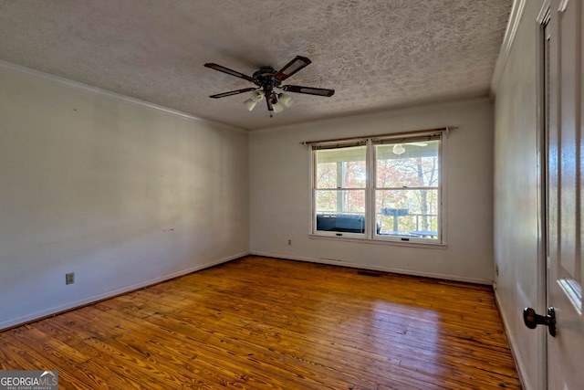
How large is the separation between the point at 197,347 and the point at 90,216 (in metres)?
2.12

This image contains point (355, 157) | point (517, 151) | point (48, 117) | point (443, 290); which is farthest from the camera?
point (355, 157)

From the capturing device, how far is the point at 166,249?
4.17 metres

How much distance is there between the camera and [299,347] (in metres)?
2.30

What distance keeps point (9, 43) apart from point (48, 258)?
80.2 inches

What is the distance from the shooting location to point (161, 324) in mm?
2721

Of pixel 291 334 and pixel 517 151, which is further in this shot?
pixel 291 334

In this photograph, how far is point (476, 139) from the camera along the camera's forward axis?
3873mm

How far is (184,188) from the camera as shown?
4.46 metres

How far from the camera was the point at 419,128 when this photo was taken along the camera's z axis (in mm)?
4227

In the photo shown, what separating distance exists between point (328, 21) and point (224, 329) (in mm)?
2742

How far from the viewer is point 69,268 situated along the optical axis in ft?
10.2

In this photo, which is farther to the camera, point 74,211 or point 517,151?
point 74,211

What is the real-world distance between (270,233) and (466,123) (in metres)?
3.76

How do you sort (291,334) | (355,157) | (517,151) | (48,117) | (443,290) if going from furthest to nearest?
(355,157), (443,290), (48,117), (291,334), (517,151)

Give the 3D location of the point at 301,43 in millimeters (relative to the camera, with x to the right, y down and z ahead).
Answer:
(81, -1284, 2381)

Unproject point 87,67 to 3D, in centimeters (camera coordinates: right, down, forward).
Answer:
(-203, -127, 279)

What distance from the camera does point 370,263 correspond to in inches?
181

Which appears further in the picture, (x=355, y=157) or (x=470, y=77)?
(x=355, y=157)

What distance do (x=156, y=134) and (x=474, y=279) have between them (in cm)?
492

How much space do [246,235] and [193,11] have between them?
4354 mm

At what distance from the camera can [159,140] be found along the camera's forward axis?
160 inches

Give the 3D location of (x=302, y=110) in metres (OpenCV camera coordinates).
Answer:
(0.16, -1.30, 4.31)
